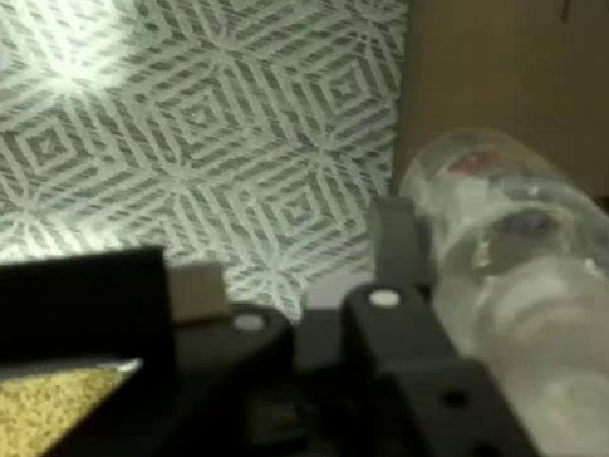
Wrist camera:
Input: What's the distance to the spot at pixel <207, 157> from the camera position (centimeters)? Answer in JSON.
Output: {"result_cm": 44.7}
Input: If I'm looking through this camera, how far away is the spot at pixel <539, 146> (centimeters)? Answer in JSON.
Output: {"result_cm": 26.9}
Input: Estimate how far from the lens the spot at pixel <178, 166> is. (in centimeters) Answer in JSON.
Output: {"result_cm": 44.7}
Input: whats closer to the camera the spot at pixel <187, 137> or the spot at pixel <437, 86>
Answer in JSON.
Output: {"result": "spot at pixel <437, 86>"}
